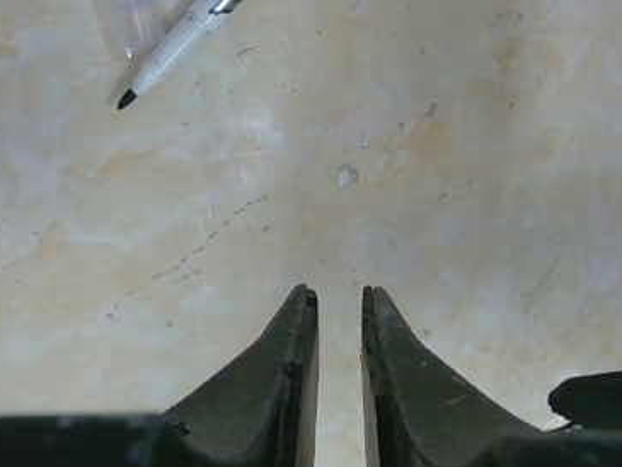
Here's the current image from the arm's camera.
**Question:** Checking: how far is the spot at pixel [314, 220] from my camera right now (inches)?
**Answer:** 9.8 in

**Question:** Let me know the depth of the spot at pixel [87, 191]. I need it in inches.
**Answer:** 8.2 in

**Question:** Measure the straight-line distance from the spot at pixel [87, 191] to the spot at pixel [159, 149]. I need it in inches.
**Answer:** 1.0 in

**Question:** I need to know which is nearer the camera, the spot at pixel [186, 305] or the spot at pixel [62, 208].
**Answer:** The spot at pixel [62, 208]

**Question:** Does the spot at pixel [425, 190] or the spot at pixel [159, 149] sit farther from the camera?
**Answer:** The spot at pixel [425, 190]

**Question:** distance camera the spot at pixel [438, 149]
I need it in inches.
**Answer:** 10.4 in

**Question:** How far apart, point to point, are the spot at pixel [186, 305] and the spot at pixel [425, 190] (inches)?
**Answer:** 4.1 in

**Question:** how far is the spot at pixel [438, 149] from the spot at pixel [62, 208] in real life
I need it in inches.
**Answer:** 5.6 in

